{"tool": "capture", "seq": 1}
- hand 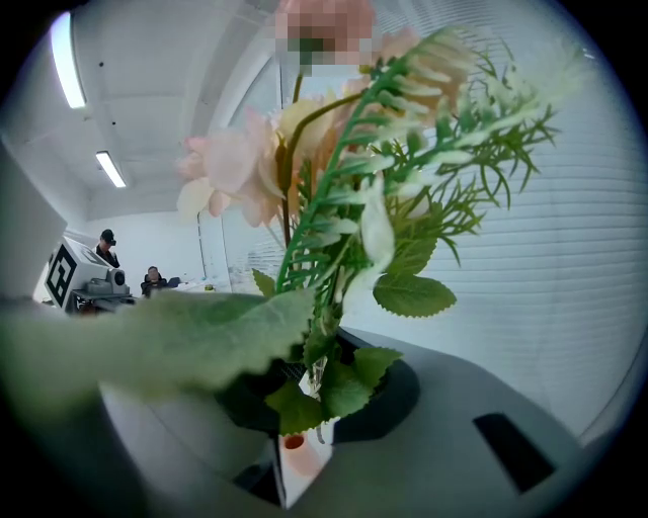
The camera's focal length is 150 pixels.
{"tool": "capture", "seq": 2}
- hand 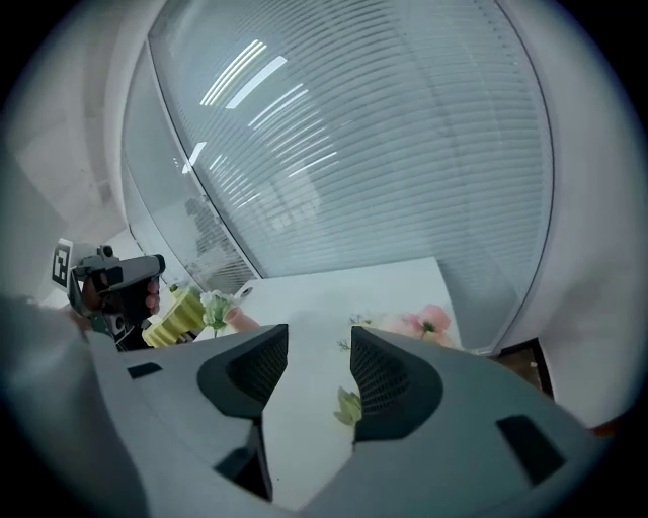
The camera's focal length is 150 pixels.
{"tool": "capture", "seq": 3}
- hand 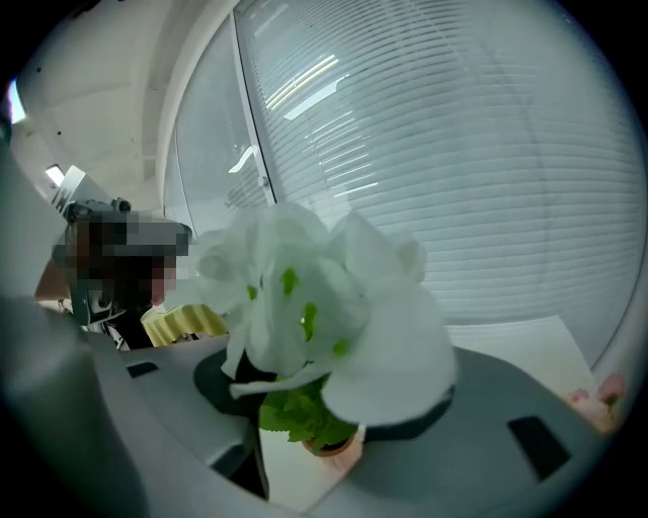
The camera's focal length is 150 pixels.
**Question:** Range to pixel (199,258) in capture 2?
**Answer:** 2.9 ft.

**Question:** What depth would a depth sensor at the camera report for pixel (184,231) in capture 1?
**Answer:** 9.4 ft.

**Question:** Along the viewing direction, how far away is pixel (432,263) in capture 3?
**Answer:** 0.9 ft.

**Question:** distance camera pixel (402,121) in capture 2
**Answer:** 0.8 ft.

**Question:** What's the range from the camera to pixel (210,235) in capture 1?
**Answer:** 5.8 ft.

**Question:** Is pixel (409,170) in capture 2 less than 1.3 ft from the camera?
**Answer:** Yes.

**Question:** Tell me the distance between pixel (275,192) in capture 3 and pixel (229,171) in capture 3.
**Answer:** 1.0 ft.

